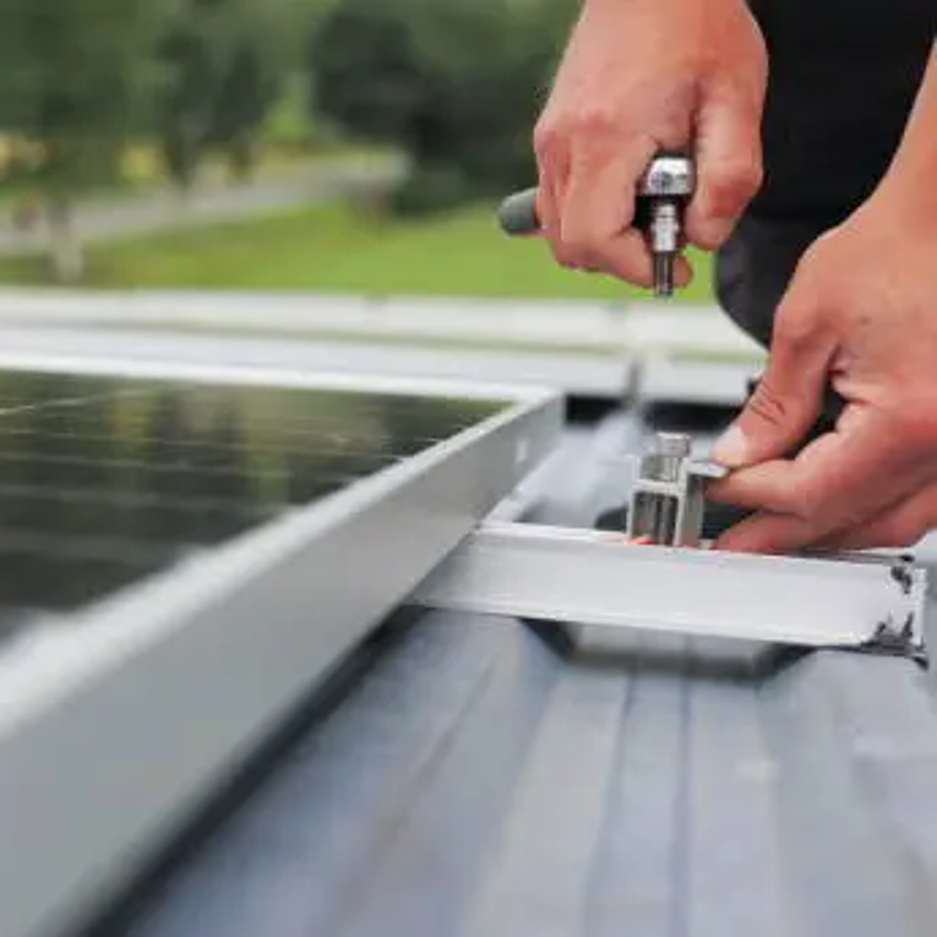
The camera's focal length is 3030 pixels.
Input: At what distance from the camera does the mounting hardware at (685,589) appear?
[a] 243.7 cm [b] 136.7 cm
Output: [b]
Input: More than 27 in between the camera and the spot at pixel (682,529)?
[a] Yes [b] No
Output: [a]
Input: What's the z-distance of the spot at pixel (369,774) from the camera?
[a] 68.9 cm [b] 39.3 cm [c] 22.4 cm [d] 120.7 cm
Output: [d]
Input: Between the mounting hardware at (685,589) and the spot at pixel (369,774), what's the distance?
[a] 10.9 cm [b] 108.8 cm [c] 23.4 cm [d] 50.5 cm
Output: [c]
